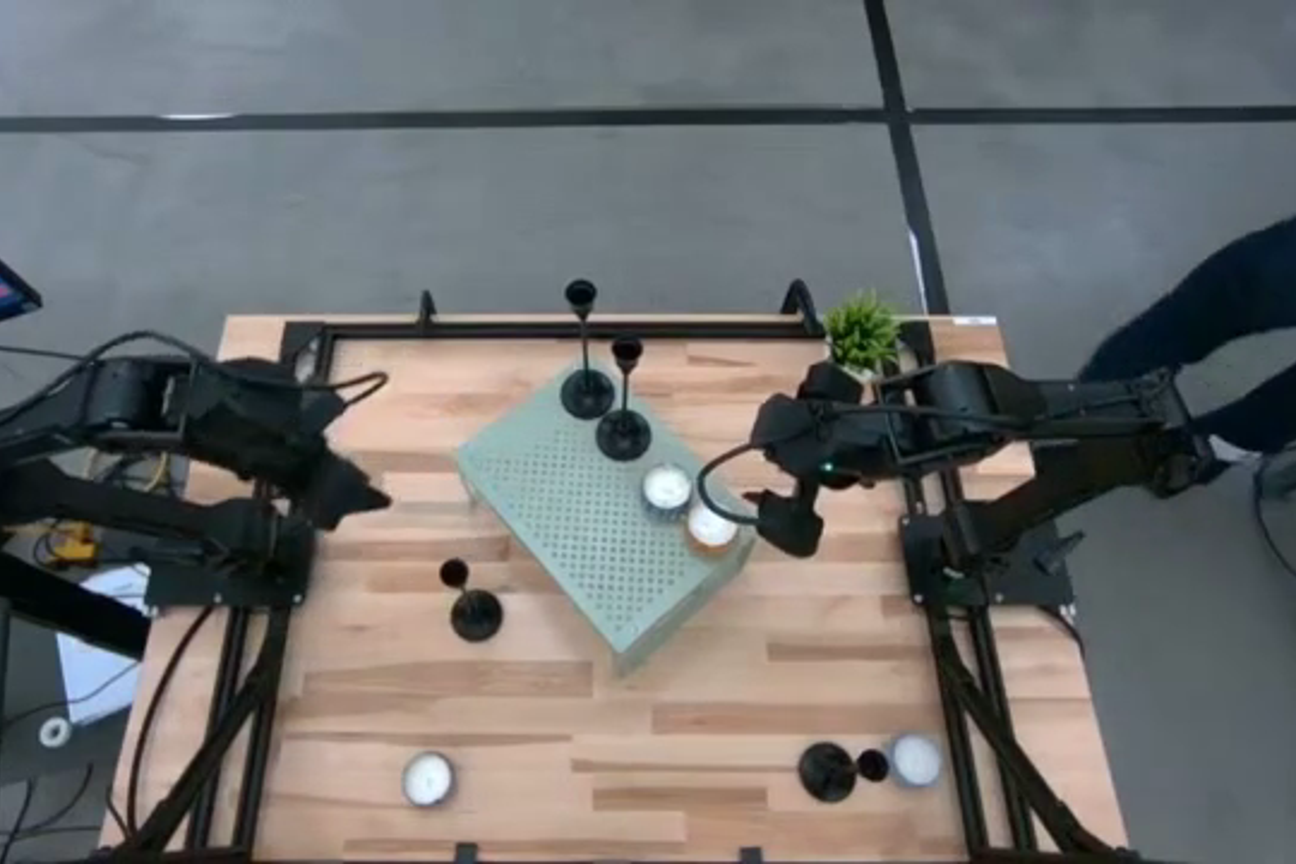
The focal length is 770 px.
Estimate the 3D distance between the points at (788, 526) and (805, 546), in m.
0.027
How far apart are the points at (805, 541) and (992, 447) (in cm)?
19.1
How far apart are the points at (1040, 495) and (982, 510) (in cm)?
8.2
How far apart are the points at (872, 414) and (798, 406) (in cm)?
5.8
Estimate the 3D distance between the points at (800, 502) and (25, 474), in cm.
79.7
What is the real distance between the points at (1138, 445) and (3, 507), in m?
1.104
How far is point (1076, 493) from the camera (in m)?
0.766
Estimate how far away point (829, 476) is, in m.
0.701
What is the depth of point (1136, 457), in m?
0.695
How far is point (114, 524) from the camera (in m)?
0.850
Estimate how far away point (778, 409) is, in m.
0.694
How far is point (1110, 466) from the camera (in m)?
0.725
